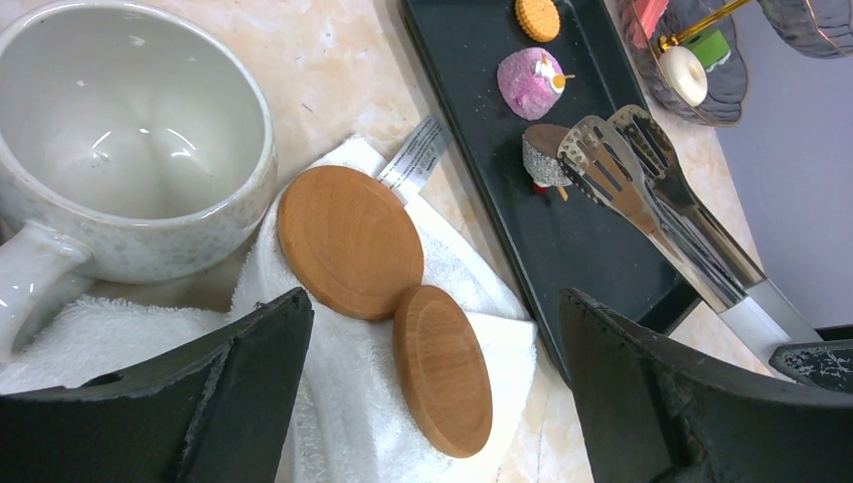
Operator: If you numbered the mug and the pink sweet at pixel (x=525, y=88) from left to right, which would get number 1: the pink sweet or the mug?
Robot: the mug
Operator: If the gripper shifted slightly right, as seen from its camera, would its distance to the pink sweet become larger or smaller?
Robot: smaller
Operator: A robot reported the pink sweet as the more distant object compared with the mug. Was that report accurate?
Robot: yes
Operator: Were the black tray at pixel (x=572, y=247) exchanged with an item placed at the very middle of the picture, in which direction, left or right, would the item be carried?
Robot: right
